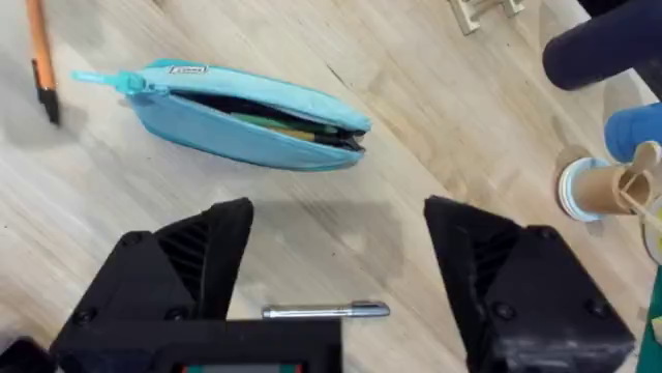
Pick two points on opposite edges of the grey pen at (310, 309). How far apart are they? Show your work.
Physical size ~ 14.2 cm
Opposite edges: (262, 311), (389, 308)
Apparent size = sqrt((389 - 262)**2 + (311 - 308)**2) = 127 px
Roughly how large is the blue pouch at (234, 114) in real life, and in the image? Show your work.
Physical size ~ 25.6 cm
Opposite edges: (74, 76), (357, 144)
Apparent size = sqrt((357 - 74)**2 + (144 - 76)**2) = 291 px
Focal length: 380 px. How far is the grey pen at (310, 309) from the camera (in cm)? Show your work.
Depth = focal length * physical size / apparent size = 380 * 14.2 / 127 = 42.5 cm
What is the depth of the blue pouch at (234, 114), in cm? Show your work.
Depth = focal length * physical size / apparent size = 380 * 25.6 / 291 = 33.4 cm
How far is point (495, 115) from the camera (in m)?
0.47
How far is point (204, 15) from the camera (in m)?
0.41
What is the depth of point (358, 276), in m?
0.43
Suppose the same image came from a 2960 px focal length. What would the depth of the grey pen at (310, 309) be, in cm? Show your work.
Depth = focal length * physical size / apparent size = 2960 * 14.2 / 127 = 331.0 cm
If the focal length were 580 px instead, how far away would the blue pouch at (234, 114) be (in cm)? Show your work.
Depth = focal length * physical size / apparent size = 580 * 25.6 / 291 = 51.0 cm
